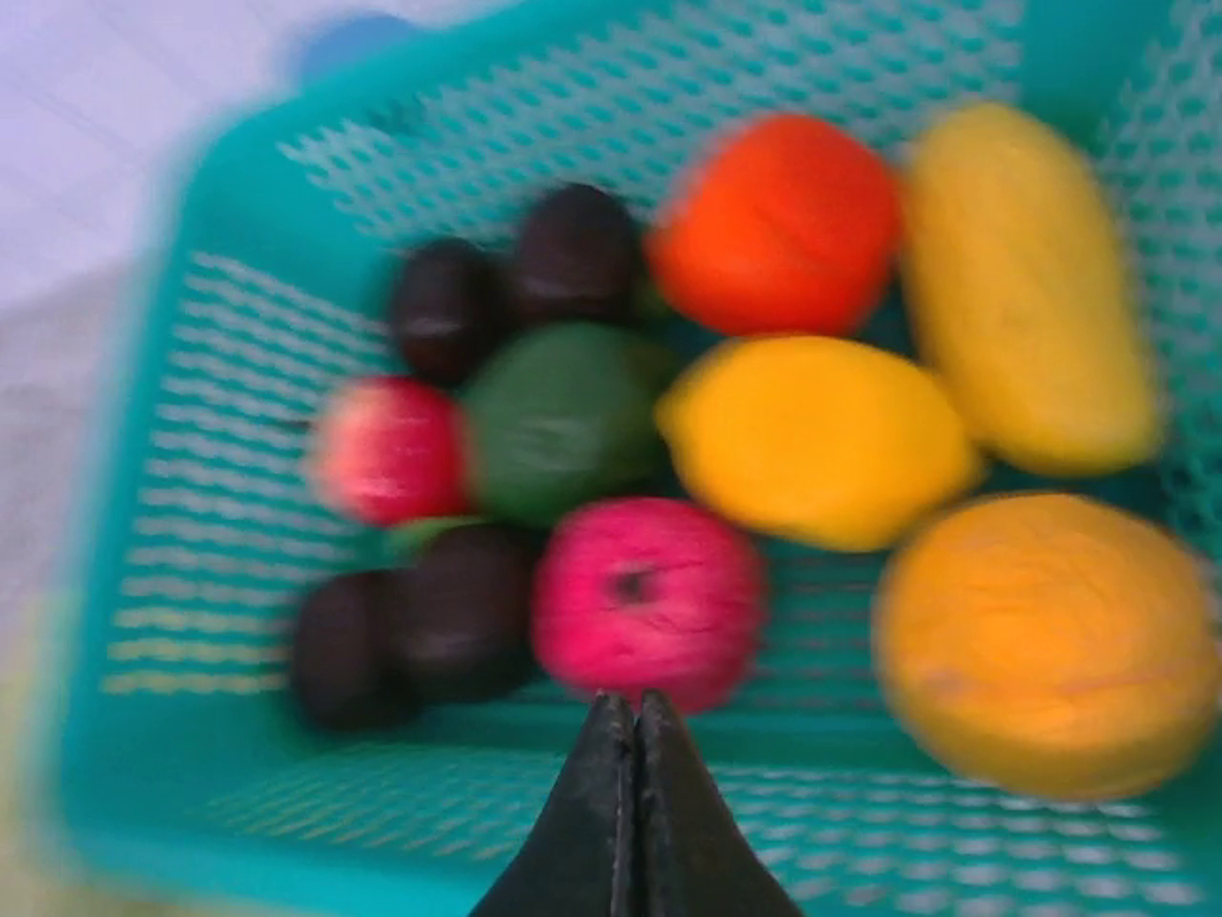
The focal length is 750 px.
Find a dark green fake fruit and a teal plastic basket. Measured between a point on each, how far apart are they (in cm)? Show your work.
Dark green fake fruit: pixel (562, 434), depth ≈ 23.5 cm
Teal plastic basket: pixel (180, 782), depth ≈ 23.7 cm
Difference in the image plane ≈ 16.6 cm
Depth difference = 23.7 - 23.5 = 0.2 cm
Straight-line distance = sqrt(difference in the image plane^2 + depth difference^2) = sqrt(16.6^2 + 0.2^2) = 16.6 cm
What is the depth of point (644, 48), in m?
0.235
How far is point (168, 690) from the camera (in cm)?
25.2
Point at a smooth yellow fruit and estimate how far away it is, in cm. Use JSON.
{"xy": [1020, 300], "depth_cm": 19.3}
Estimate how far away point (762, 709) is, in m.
0.241
